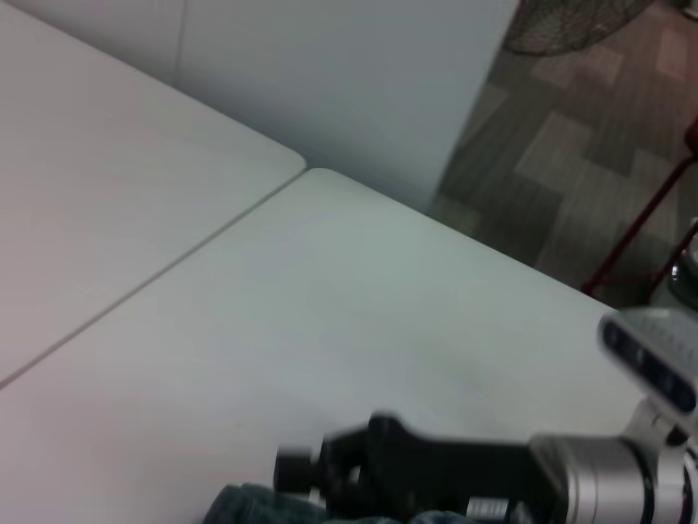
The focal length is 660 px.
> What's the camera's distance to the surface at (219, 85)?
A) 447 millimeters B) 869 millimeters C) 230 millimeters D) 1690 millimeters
B)
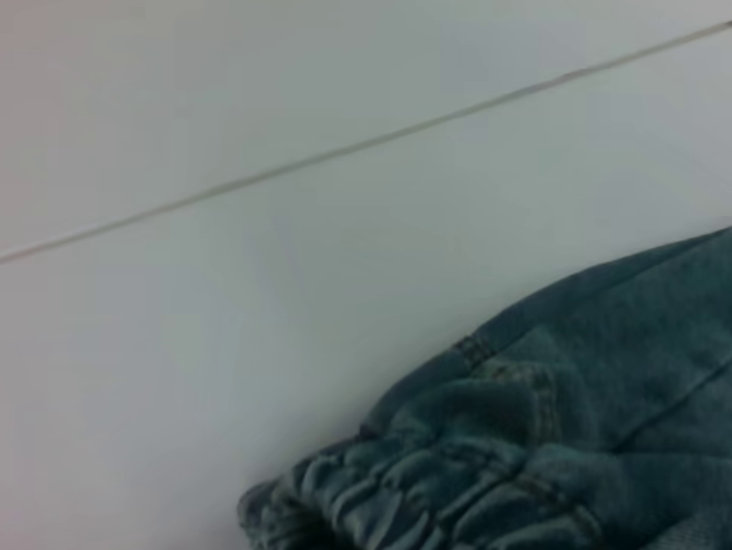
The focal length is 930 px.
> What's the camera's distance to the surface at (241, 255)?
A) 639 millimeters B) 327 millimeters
B)
